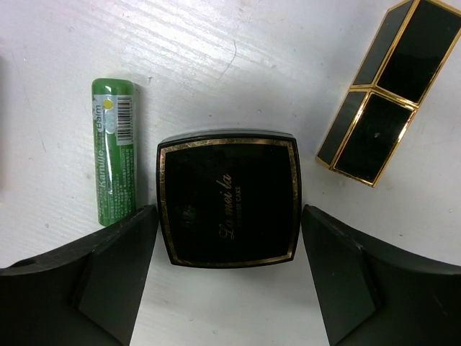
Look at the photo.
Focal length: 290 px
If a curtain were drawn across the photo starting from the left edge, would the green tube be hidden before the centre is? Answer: yes
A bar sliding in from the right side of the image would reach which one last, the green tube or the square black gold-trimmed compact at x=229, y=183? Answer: the green tube
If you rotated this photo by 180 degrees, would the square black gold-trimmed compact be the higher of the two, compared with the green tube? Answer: yes
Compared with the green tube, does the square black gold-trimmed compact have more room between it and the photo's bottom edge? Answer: no
